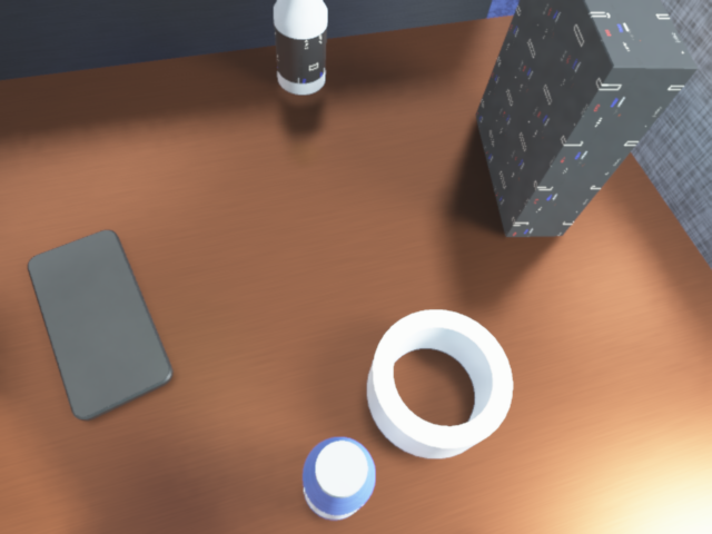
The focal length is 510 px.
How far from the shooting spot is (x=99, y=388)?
0.40 meters

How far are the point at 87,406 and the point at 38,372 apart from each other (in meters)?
0.06

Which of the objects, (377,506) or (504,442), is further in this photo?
(504,442)

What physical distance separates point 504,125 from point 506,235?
0.350 ft

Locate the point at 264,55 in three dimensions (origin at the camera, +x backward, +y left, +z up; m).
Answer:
(-0.601, 0.107, 0.247)

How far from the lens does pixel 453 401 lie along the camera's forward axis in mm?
423

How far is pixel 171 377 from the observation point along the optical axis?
41.2cm

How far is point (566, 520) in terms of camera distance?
15.20 inches

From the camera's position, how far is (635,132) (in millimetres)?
383

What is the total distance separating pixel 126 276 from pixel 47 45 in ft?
1.33

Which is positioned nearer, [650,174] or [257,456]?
[257,456]

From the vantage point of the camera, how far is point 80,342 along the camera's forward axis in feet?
1.36

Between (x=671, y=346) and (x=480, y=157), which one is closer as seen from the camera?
(x=671, y=346)

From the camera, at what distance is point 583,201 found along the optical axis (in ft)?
1.51

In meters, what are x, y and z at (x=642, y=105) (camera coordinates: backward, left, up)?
(-0.357, -0.199, 0.112)

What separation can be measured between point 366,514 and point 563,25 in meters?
0.39

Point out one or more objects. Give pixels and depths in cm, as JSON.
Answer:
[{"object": "bottle", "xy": [337, 477], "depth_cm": 29.6}, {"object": "phone", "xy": [98, 325], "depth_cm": 42.1}, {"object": "box", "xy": [573, 102], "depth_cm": 37.4}]

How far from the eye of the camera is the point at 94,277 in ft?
1.45
